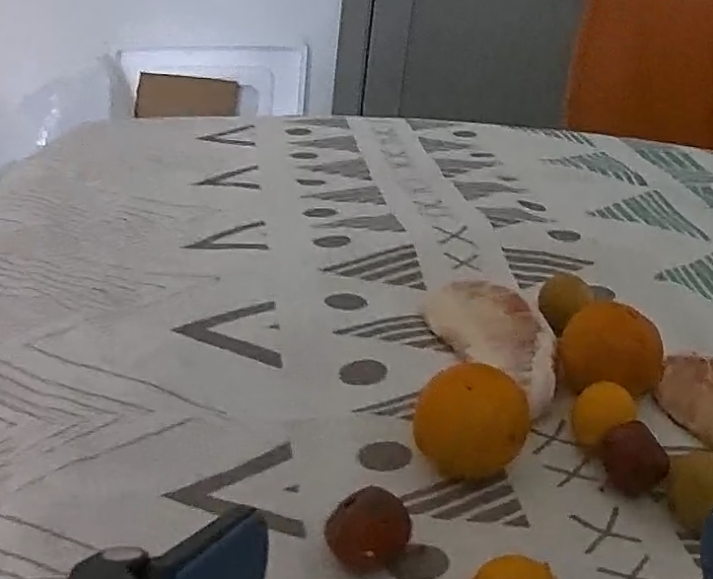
> Give the range difference of the spot at pixel <690, 94> relative to the spot at pixel <219, 560>. (Unit: inches)
27.8 inches
> Does the gap between the lens and the spot at pixel <659, 204> exceed 10 inches?
yes
> The spot at pixel <456, 325> nearer to the lens than the spot at pixel <261, 25>?
yes
> From this vantage point, how far off is the spot at pixel <15, 144>? (Unit: inches)
65.7 inches
> Where along the depth axis is the spot at pixel <173, 360>, counting from the camera? (Unit: inches)
11.2 inches
